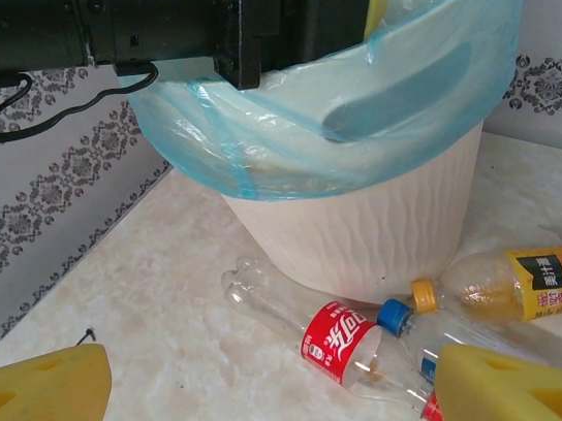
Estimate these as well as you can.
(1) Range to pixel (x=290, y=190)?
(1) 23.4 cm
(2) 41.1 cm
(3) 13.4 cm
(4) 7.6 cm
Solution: (1) 23.4 cm
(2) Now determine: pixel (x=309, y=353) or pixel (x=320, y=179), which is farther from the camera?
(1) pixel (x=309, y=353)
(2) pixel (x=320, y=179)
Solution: (1) pixel (x=309, y=353)
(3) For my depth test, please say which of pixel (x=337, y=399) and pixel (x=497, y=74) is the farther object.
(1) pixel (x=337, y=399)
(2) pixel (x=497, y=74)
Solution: (1) pixel (x=337, y=399)
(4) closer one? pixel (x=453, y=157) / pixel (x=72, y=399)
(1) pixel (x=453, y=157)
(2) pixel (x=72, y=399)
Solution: (2) pixel (x=72, y=399)
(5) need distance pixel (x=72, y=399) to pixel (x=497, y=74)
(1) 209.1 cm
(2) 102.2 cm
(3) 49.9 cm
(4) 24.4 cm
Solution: (4) 24.4 cm
